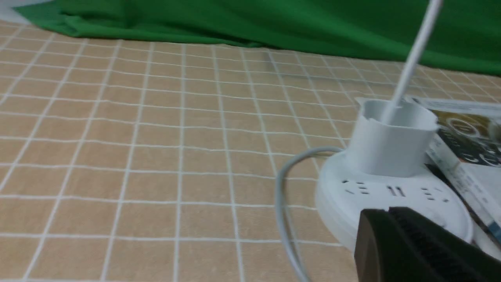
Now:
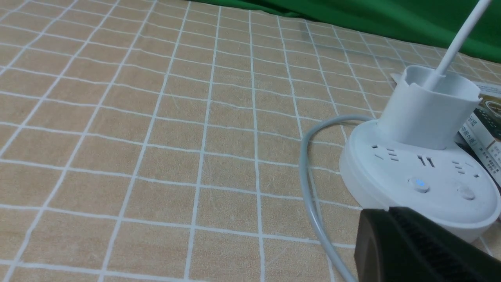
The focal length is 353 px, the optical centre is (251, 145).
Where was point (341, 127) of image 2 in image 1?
[313, 159]
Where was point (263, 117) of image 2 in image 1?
[236, 157]
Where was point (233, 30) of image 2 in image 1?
[200, 68]
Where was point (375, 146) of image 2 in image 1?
[345, 181]
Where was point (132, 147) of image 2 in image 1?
[108, 206]
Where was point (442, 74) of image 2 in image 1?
[398, 105]
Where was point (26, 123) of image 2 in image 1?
[1, 193]
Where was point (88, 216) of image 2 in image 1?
out of view
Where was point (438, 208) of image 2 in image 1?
hidden
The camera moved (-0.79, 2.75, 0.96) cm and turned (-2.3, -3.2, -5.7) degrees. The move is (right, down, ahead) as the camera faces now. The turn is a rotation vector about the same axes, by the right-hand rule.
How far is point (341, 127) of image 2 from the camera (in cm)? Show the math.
Match in image 1: (313, 159)
Lens distortion: small
Without the rotation = (313, 159) rotated by (2.3, 3.2, 5.7) degrees = (332, 152)
Parallax in y = 152 − 127 = 25 px
Pixels from centre = 152 − 145 = 7 px
Depth = (focal length × move down − pixels from centre × move ahead) ÷ parallax = (353 × 2.75 − 7 × 0.96) ÷ 25 = (970.75 − 6.72) ÷ 25 = 964.03 ÷ 25 = 38.6 cm
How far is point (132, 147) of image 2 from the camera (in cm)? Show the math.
Match in image 1: (108, 206)
Lens distortion: small
Without the rotation = (108, 206) rotated by (2.3, 3.2, 5.7) degrees = (127, 177)
Parallax in y = 177 − 147 = 30 px
Pixels from centre = 177 − 145 = 32 px
Depth = (focal length × move down − pixels from centre × move ahead) ÷ parallax = (353 × 2.75 − 32 × 0.96) ÷ 30 = (970.75 − 30.72) ÷ 30 = 940.03 ÷ 30 = 31.3 cm
